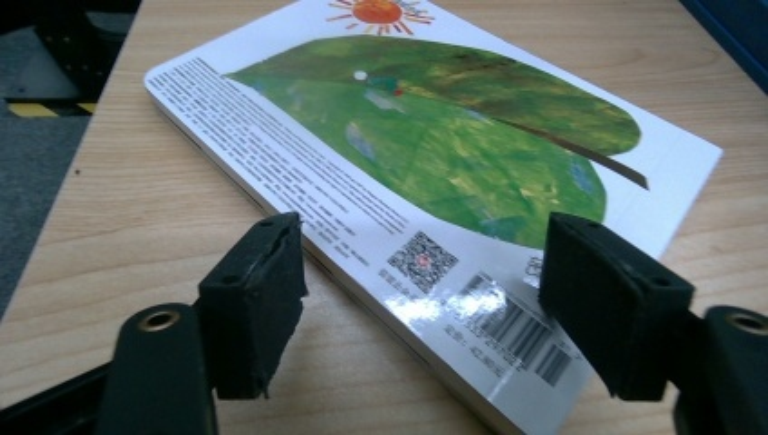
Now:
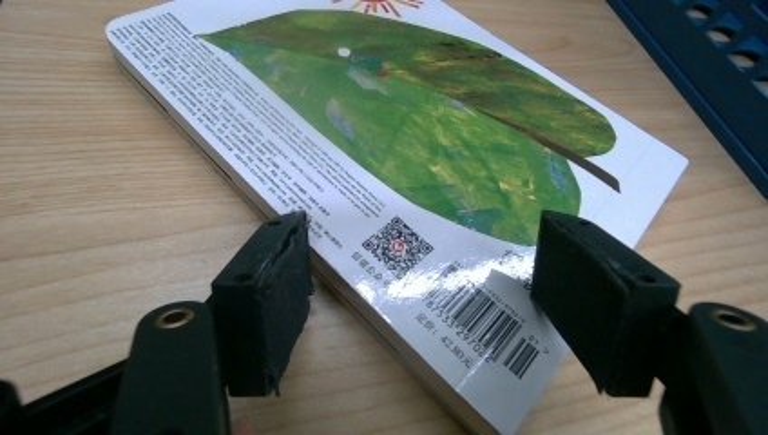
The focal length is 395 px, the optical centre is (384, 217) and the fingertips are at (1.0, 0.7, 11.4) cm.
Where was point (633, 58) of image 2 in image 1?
[718, 69]
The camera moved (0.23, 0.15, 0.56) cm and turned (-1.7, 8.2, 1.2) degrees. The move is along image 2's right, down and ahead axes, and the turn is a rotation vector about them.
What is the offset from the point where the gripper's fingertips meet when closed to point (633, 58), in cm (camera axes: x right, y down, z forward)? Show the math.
Same point in image 1: (718, 69)
Lens distortion: small
Without the rotation = (718, 69) rotated by (1.7, -8.2, -1.2) degrees = (631, 65)
Parallax in y = 65 − 58 = 7 px, too small to triangulate
Estimated depth ≈ 20.4 cm
Right of the camera ≈ 13.0 cm
Down from the camera ≈ -8.3 cm
Offset = (right, down, depth) − fingertips = (13.0, -8.3, 20.4) − (1.0, 0.7, 11.4) = (12.0, -9.0, 9.0) cm
Between the fingers? no
